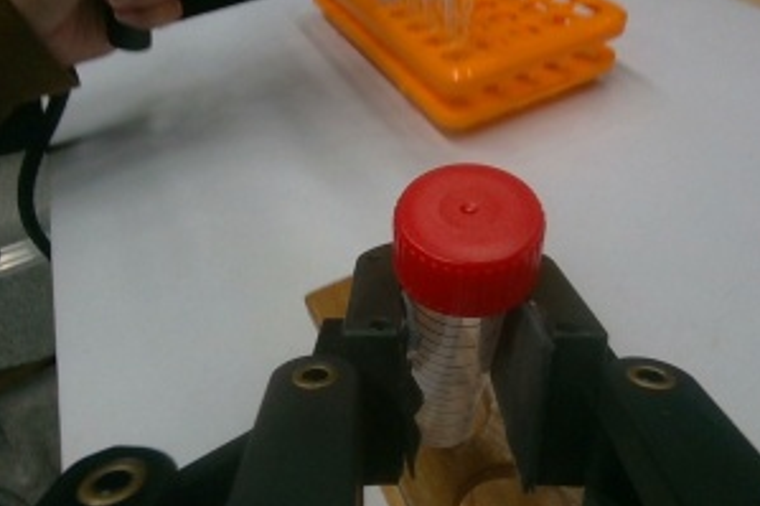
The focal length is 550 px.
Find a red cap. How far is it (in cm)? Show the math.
Pixel: (468, 219)
Opposite edges: (468, 166), (468, 316)
Apparent span = 316 - 166 = 150 px
Real span: about 2.4 cm
Distance = focal length * real span / apparent span = 550 * 2.4 / 150 = 8.8 cm
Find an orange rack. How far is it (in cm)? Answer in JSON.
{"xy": [532, 52], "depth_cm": 30.3}
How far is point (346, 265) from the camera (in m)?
0.27
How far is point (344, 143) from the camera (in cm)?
34.2
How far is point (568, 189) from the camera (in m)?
0.29
